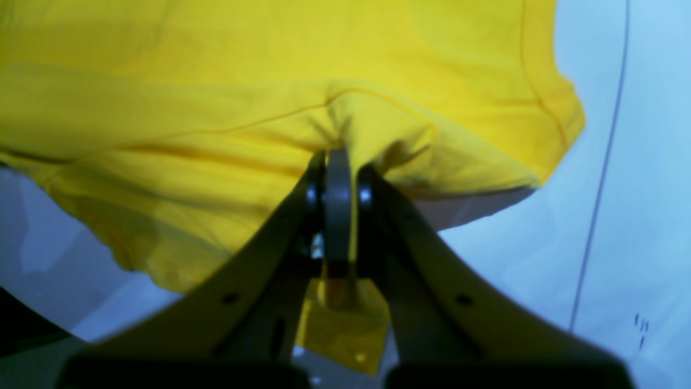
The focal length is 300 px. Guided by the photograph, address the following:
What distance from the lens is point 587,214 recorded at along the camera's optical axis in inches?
6.79

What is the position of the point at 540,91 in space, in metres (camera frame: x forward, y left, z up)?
(0.163, -0.108, 0.057)

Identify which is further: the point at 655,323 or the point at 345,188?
the point at 655,323

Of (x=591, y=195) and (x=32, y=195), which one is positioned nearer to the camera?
(x=591, y=195)

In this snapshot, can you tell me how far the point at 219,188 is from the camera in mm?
166

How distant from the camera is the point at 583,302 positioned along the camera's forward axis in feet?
0.554

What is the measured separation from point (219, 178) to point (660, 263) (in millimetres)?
252

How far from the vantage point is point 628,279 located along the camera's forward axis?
0.165 meters

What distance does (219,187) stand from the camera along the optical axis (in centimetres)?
16.6

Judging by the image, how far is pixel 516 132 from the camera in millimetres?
161

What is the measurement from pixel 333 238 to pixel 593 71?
200 mm

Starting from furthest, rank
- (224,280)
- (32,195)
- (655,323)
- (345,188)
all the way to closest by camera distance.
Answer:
1. (32,195)
2. (655,323)
3. (345,188)
4. (224,280)

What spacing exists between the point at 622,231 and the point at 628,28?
0.124 m

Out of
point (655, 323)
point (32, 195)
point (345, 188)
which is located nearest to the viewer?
point (345, 188)

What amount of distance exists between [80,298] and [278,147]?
21.6 centimetres

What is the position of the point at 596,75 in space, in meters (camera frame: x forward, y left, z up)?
(0.180, -0.154, 0.073)

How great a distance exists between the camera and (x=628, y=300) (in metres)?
0.165

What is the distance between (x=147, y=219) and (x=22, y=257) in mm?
178

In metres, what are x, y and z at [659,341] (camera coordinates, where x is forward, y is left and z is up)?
(0.160, -0.174, -0.081)

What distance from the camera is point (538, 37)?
164mm

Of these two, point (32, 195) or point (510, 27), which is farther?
point (32, 195)

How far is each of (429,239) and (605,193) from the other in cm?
16.4

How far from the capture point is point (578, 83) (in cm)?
18.1
